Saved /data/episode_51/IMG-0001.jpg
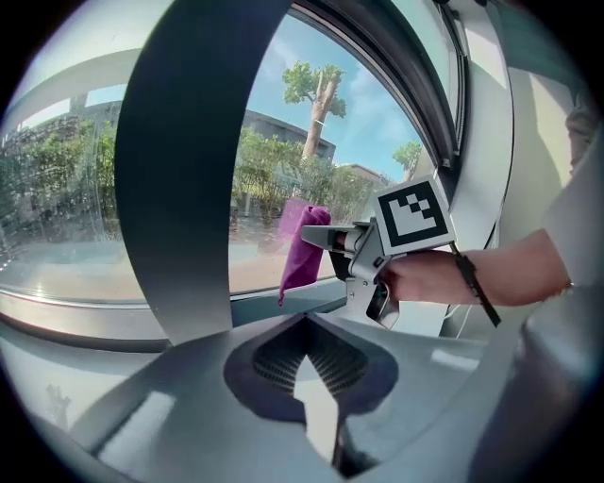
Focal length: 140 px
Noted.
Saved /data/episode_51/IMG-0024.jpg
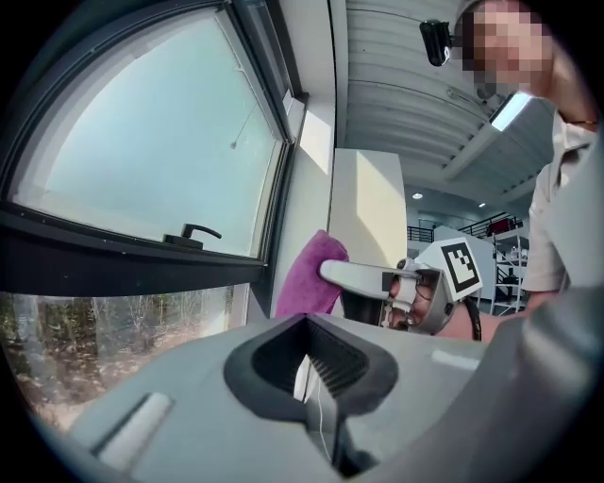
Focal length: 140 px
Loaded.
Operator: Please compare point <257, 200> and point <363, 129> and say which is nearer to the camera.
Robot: point <257, 200>
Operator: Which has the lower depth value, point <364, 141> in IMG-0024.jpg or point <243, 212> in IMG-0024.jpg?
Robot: point <243, 212> in IMG-0024.jpg
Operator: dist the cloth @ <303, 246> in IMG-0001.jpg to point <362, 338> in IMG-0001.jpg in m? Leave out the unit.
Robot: 0.163
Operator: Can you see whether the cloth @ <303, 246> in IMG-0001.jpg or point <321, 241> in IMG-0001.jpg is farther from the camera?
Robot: cloth @ <303, 246> in IMG-0001.jpg
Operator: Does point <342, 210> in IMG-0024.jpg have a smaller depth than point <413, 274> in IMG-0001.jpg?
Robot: No
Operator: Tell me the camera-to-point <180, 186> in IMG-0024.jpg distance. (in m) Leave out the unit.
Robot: 0.289
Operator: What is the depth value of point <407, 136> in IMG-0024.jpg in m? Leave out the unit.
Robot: 1.415
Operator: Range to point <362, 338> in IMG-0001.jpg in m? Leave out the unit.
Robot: 0.065
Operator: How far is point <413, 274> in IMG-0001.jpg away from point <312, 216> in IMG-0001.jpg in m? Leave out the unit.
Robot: 0.161
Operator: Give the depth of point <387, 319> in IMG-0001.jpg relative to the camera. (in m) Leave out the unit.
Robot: 0.139
